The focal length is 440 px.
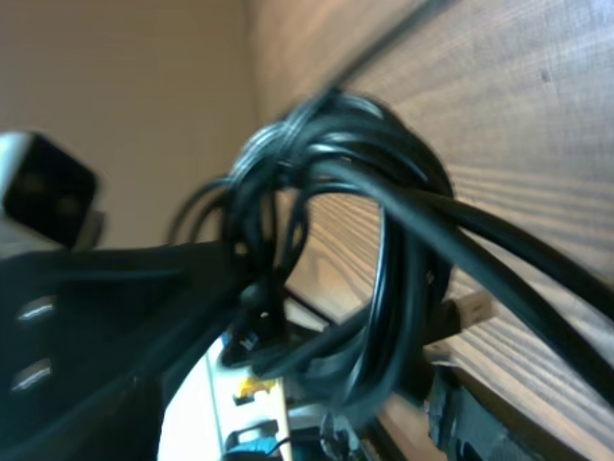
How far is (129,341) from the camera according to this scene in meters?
0.124

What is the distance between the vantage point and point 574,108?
0.480 ft

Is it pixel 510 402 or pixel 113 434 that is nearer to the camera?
pixel 113 434

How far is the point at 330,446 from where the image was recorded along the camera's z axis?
1.382 feet

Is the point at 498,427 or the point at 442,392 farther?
the point at 442,392

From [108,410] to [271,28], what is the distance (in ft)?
1.943

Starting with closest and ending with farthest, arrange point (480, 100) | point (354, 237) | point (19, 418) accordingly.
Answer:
point (19, 418) < point (480, 100) < point (354, 237)

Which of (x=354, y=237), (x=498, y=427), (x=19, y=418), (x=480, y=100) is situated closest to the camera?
(x=498, y=427)

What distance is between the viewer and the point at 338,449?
1.343 ft

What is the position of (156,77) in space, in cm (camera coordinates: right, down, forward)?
(-25.7, -26.2, 74.2)

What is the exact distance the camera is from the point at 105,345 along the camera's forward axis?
0.129 metres

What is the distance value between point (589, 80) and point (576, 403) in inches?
4.62

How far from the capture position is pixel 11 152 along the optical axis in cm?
17.5

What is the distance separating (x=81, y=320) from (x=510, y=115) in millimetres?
173

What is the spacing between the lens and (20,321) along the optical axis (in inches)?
4.93

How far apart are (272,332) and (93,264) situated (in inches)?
2.31

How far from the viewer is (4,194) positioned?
6.47 inches

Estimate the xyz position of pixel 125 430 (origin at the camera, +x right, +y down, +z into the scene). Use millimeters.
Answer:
(-32, 36, 78)

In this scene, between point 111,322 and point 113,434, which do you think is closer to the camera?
point 113,434

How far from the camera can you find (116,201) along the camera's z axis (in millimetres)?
758

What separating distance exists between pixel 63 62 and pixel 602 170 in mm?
798

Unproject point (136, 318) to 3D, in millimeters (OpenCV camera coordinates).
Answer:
(-53, 27, 135)

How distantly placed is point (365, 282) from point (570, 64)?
25.3cm
